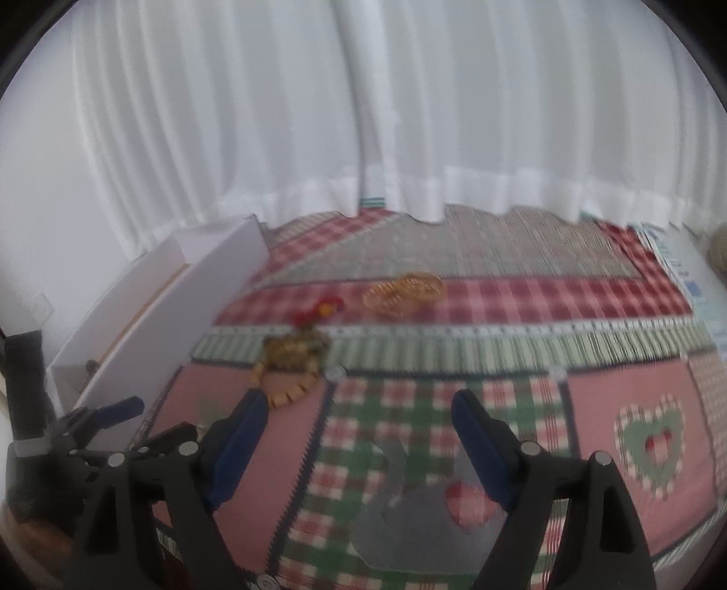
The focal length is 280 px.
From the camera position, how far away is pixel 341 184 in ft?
1.814

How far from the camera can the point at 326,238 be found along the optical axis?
1.808 feet

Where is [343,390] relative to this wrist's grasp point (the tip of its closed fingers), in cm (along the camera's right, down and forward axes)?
(-1.7, 4.5, 15.6)

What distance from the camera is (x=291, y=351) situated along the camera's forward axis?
0.328m

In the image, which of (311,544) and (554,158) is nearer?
(311,544)

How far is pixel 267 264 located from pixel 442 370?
39.3 cm

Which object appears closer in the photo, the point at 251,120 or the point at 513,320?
the point at 513,320

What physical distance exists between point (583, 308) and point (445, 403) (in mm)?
240

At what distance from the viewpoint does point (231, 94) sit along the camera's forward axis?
18.71 inches

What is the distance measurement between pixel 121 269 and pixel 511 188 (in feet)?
4.461

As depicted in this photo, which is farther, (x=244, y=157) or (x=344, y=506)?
(x=244, y=157)

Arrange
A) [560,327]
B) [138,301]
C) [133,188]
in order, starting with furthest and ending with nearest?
[133,188] → [138,301] → [560,327]

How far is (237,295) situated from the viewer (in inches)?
18.31

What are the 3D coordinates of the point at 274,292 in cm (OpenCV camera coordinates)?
(-14.0, -3.5, 44.8)

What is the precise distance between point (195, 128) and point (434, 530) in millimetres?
952

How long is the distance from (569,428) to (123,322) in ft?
2.631

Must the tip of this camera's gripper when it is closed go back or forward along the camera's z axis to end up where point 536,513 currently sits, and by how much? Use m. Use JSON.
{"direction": "back", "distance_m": 0.084}

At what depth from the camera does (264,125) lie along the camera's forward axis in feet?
1.631

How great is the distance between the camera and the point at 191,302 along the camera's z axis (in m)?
0.374

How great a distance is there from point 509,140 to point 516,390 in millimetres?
452

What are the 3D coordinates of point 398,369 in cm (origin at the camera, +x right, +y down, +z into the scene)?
(4.2, 6.0, 29.1)

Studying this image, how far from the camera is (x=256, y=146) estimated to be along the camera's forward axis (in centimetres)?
52.8

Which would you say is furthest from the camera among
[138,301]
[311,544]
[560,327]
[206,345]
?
[138,301]

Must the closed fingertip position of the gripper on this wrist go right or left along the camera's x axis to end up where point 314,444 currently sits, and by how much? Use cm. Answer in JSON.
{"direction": "left", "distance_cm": 4.4}

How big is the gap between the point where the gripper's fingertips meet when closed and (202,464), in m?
0.080

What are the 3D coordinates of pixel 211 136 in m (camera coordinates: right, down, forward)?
(-0.389, -0.468, 0.556)

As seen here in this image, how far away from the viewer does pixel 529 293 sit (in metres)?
0.330
